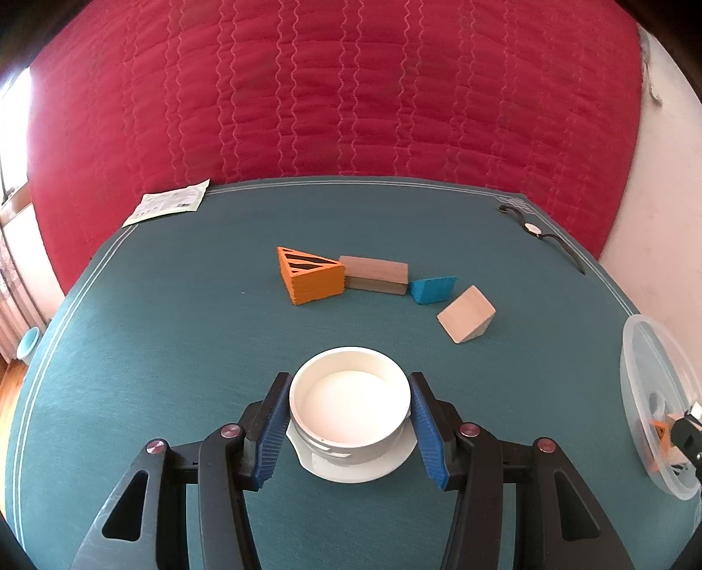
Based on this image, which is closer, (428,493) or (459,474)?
(459,474)

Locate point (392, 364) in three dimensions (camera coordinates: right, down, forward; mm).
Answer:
(16, 22, 112)

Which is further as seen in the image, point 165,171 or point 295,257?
point 165,171

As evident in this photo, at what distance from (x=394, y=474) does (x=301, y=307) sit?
0.442 ft

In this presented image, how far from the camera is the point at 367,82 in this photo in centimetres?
31.6

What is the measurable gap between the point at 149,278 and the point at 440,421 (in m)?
0.282

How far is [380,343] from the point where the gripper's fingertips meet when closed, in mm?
59

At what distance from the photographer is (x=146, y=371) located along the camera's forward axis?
0.151 metres

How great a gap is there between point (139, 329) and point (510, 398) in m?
0.289

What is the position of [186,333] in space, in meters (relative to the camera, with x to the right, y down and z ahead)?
(-0.127, 0.017, 0.178)

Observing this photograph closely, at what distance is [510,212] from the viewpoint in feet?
1.265

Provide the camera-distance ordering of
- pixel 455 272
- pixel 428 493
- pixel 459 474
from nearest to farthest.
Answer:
pixel 459 474, pixel 428 493, pixel 455 272

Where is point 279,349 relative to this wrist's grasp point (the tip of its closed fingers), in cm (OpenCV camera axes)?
(-4.9, -0.9, 4.6)

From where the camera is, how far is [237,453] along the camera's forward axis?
66 mm

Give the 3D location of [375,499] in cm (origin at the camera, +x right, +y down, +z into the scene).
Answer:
(1.1, 9.5, 11.3)

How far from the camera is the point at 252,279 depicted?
224 millimetres

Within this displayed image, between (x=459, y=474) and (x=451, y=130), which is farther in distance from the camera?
(x=451, y=130)

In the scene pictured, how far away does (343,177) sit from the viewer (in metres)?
0.412

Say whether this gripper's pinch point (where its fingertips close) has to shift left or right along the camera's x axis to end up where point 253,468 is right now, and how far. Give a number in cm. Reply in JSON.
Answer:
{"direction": "left", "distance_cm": 2.7}

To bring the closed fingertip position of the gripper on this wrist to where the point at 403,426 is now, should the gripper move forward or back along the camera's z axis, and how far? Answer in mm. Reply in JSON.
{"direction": "back", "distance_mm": 29}

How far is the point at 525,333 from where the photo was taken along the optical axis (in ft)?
0.651

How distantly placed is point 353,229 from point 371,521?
0.272 metres

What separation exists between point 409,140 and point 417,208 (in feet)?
0.511

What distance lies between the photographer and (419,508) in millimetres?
109

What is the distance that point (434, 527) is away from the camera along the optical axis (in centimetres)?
10.1

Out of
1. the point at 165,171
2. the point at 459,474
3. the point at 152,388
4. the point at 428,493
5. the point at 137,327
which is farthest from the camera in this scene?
the point at 165,171

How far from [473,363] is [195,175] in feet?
1.568
